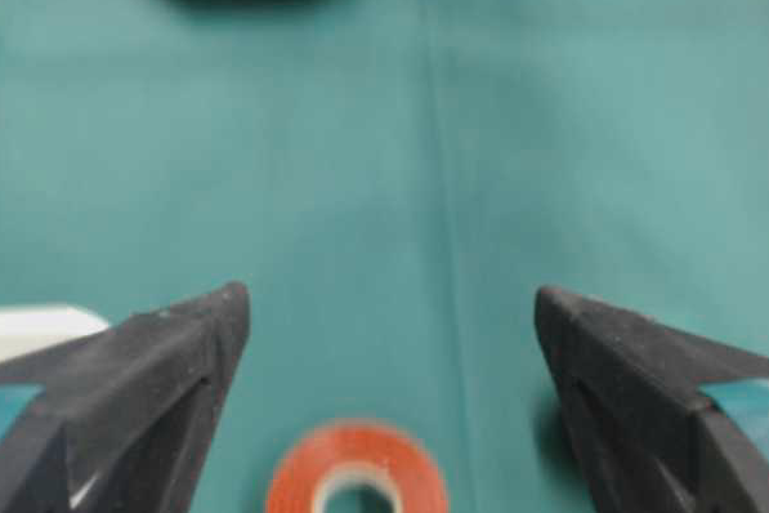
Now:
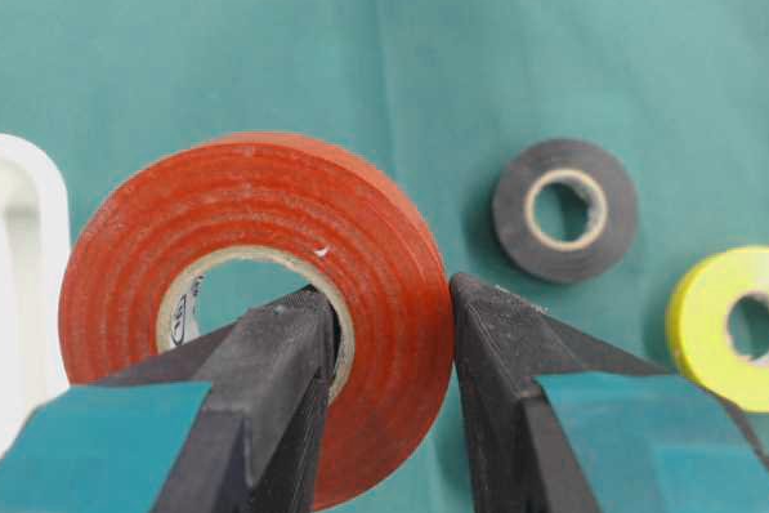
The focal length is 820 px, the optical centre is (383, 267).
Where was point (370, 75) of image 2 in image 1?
[438, 286]
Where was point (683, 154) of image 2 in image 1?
hidden
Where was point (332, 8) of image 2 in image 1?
[403, 224]
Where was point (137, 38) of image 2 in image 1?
[213, 241]
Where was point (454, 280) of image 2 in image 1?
moved
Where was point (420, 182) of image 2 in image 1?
[488, 392]
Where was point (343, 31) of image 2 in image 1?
[413, 245]
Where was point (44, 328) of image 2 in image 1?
out of view
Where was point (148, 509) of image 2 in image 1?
on the gripper
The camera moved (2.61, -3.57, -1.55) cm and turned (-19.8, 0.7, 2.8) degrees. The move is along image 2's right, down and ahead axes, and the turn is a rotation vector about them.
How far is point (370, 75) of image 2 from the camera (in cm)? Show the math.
In image 1: (438, 286)
Lens distortion: small
Without the rotation = (438, 286) rotated by (19.8, -0.7, -2.8) degrees = (424, -9)
Parallax in y = -9 − 75 = -84 px
Pixels from centre = -9 − 267 = -276 px
Depth = (focal length × move down − pixels from centre × move ahead) ÷ parallax = (820 × (-3.57) − (-276) × (-1.55)) ÷ (-84) = (-2927.4 − 427.8) ÷ (-84) = -3355.2 ÷ (-84) = 39.9 cm
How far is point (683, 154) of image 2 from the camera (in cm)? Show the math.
In image 1: hidden, so can't triangulate
Depth ≈ 39.8 cm
